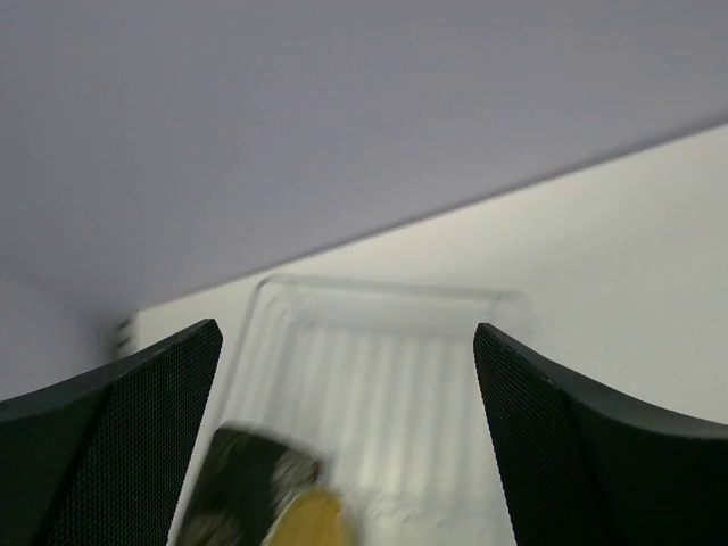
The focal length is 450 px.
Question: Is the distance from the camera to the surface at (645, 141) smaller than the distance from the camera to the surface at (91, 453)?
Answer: No

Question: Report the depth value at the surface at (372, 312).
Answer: ~60.8 centimeters

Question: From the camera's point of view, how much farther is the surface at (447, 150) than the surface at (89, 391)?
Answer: ~48.0 centimeters

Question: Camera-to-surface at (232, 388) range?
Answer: ~58.8 centimeters

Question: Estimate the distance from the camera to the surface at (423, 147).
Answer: ~54.9 centimeters

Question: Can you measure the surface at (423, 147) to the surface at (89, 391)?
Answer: ~51.4 centimeters

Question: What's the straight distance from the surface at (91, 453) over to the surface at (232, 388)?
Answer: ~53.5 centimeters

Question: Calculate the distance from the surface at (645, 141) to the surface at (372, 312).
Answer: ~48.0 centimeters

